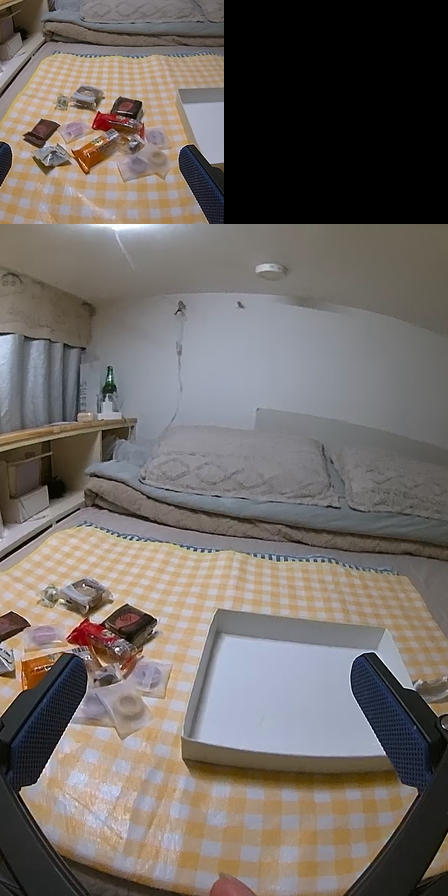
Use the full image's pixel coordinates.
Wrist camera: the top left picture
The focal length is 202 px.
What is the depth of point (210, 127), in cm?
45.6
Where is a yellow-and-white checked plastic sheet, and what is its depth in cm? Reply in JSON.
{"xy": [95, 210], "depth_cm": 30.6}
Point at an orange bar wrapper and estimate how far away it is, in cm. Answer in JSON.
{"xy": [95, 149], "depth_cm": 40.7}
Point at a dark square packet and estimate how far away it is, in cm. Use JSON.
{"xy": [126, 106], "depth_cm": 52.9}
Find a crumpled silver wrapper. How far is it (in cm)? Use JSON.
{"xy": [51, 154], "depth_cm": 39.9}
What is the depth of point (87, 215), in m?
0.298
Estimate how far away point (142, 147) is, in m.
0.426
